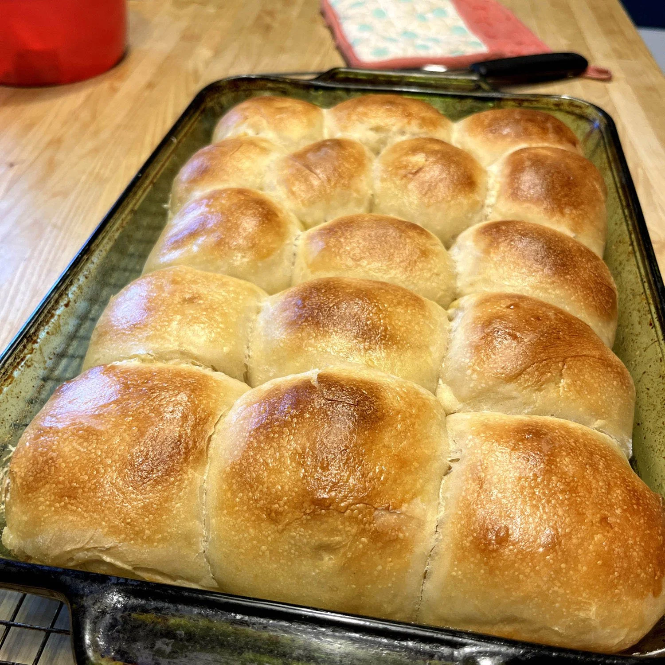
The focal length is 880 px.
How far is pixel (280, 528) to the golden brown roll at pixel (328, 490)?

2.1 centimetres

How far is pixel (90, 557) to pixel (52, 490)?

2.8 centimetres

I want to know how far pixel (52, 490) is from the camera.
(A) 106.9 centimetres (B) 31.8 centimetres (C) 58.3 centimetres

B

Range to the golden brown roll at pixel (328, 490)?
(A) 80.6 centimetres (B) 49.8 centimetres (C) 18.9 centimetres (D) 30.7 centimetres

D

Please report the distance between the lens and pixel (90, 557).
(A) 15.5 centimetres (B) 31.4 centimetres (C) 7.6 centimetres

B

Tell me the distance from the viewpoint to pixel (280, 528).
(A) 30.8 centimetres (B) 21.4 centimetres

A

